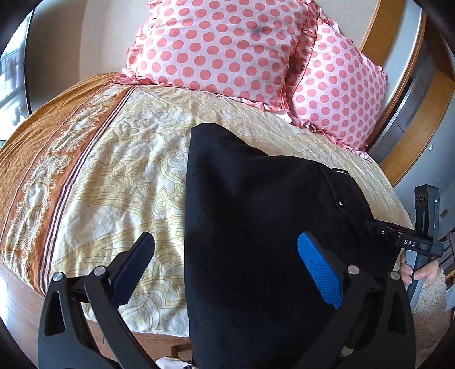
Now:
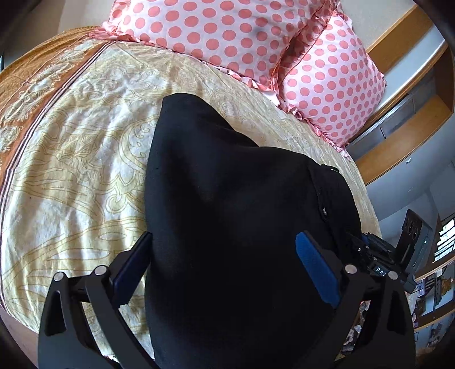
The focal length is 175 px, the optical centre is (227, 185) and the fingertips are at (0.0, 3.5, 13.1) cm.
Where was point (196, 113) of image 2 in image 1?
[219, 136]
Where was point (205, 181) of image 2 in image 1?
[232, 184]
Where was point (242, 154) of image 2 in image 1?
[258, 162]
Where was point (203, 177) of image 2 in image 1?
[230, 181]
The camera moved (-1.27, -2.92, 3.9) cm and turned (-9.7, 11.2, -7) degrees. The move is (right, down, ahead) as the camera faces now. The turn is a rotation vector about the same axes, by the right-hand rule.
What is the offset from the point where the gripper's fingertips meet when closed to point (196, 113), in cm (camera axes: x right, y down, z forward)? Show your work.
Same point in image 1: (219, 136)
Lens distortion: too large to triangulate
Estimated depth ~ 15.2 cm
Right of the camera ~ -2.9 cm
Down from the camera ~ -6.8 cm
From the fingertips = (right, down, depth) - fingertips = (-2.9, -6.8, 15.2) - (0.0, 3.5, 13.1) = (-2.9, -10.3, 2.1) cm
Is that point where the fingertips would close? no
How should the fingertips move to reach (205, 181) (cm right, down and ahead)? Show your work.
Same point in image 1: (232, 184)
Lens distortion: small
With the camera's turn undone = (232, 184) rotated by (9.7, -11.2, 7) degrees = (199, 152)
Parallax in y = 152 - 181 = -29 px
Pixels from centre = 152 - 185 = -33 px
Depth = (focal length * move down - pixels from centre * move ahead) / parallax = (175 * (-2.92) - (-33) * 3.9) / (-29) = (-511 - (-128.7)) / (-29) = -382.3 / (-29) = 13.2 cm
Right of the camera = (x - centre x) * depth / focal length = (205 - 227) * 13.2 / 175 = -1.7 cm
Down from the camera = (y - centre y) * depth / focal length = (181 - 185) * 13.2 / 175 = -0.3 cm
From the fingertips = (right, down, depth) - fingertips = (-1.7, -0.3, 13.2) - (0.0, 3.5, 13.1) = (-1.7, -3.8, 0.1) cm
Is that point where the fingertips would close? no
